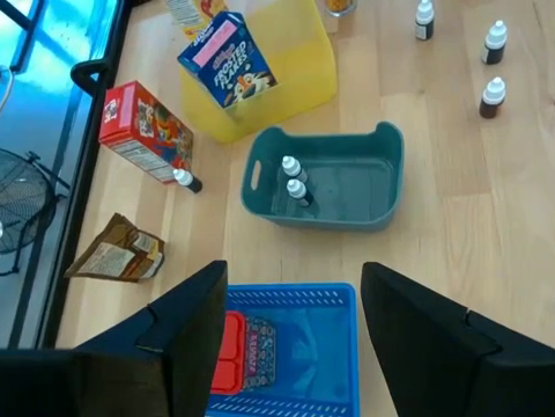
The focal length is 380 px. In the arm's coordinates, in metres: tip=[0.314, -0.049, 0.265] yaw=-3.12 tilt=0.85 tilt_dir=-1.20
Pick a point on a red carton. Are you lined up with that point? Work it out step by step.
Red carton: at (143, 132)
Spot straight below the gripper: (379, 350)
Offset right in the image ≈ -0.216 m
Offset up in the image ≈ 0.231 m
Image right, in the arm's axes = (cos(yaw), sin(yaw)) = (cos(-3.12), sin(-3.12)) = (-1.000, -0.022)
Image up, in the arm's axes = (-sin(yaw), cos(yaw)) = (0.022, -1.000)
Move = offset right * image right + offset up * image up = -0.216 * (-1.000, -0.022) + 0.231 * (0.022, -1.000) = (0.221, -0.226) m
New position = tip + move = (0.314, -0.049) + (0.221, -0.226) = (0.535, -0.275) m
Distance to move = sqrt(0.221^2 + (-0.226)^2) = 0.316 m
Lined up (within 0.02 m)? 0.316 >= 0.02, so no
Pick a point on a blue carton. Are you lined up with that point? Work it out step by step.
Blue carton: at (223, 59)
Spot straight below the gripper: (379, 350)
Offset right in the image ≈ -0.111 m
Offset up in the image ≈ 0.284 m
Image right, in the arm's axes = (cos(yaw), sin(yaw)) = (cos(-3.12), sin(-3.12)) = (-1.000, -0.022)
Image up, in the arm's axes = (-sin(yaw), cos(yaw)) = (0.022, -1.000)
Move = offset right * image right + offset up * image up = -0.111 * (-1.000, -0.022) + 0.284 * (0.022, -1.000) = (0.117, -0.282) m
New position = tip + move = (0.314, -0.049) + (0.117, -0.282) = (0.431, -0.331) m
Distance to move = sqrt(0.117^2 + (-0.282)^2) = 0.305 m
Lined up (within 0.02 m)? 0.305 >= 0.02, so no
